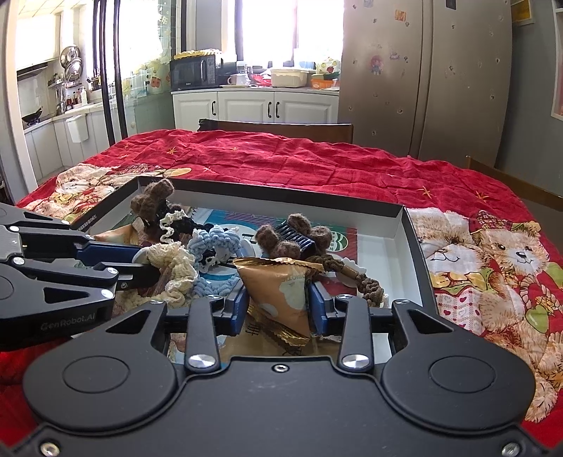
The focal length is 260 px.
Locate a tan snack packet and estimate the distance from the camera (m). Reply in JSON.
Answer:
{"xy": [278, 292], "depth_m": 0.122}

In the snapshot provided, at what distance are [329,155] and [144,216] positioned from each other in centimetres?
34.6

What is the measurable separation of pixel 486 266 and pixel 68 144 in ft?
12.049

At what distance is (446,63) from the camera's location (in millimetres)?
887

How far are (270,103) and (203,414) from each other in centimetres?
181.7

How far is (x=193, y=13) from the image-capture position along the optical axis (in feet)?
5.602

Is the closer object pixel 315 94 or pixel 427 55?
pixel 427 55

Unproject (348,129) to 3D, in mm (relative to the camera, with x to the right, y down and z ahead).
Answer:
(178, -238, 636)

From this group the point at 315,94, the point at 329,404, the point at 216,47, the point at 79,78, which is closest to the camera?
the point at 329,404

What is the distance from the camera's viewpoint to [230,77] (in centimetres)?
175.3

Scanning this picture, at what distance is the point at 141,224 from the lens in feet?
0.865

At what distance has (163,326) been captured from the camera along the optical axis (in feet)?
0.246

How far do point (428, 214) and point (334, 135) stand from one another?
1.438ft

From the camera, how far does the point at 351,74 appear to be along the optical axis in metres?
1.092

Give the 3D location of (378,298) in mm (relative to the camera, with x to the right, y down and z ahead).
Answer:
(66, 51, 162)

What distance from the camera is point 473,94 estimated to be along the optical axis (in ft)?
2.971

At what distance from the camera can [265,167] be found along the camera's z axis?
0.411 m

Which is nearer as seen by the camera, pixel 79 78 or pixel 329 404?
pixel 329 404
